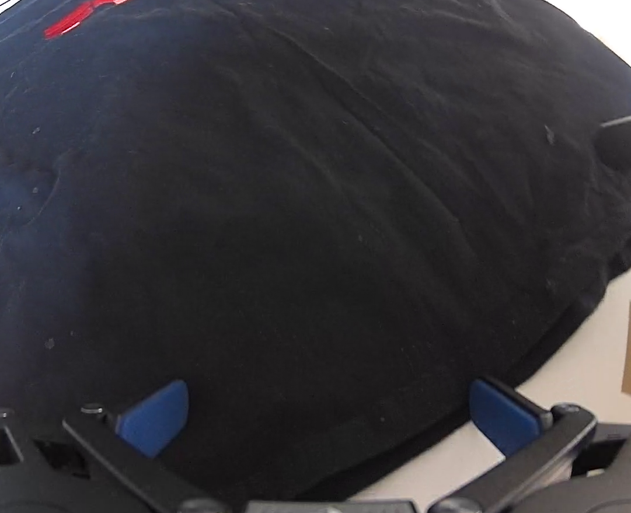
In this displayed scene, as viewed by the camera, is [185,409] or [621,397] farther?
[621,397]

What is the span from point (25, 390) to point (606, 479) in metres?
0.20

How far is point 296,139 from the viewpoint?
0.20 m

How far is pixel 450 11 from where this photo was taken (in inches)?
9.91

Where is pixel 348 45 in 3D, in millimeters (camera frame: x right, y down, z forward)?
(19, -123, 232)

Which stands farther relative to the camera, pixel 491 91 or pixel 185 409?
pixel 491 91

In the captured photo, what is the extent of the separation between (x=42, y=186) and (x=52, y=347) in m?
0.09

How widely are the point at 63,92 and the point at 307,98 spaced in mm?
154

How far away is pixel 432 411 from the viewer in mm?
153

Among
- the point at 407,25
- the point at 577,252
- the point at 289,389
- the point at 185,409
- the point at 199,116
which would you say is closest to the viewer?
the point at 185,409

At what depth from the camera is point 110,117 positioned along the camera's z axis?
209 millimetres

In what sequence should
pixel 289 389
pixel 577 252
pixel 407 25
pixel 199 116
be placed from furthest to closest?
pixel 407 25 → pixel 199 116 → pixel 577 252 → pixel 289 389

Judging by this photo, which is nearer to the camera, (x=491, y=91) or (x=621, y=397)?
(x=621, y=397)

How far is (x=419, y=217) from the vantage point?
187 millimetres

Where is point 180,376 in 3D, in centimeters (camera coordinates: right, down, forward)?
(-5.2, 4.6, 15.7)

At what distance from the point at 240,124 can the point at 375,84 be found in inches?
2.93

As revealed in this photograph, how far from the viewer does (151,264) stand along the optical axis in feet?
0.57

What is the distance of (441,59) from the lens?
229mm

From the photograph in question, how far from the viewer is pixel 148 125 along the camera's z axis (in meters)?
0.21

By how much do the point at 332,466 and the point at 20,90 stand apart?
29.3cm

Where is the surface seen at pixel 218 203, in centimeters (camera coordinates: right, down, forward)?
(-4.3, -2.3, 18.7)

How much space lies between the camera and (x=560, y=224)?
189 millimetres

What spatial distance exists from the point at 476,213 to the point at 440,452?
0.347 feet
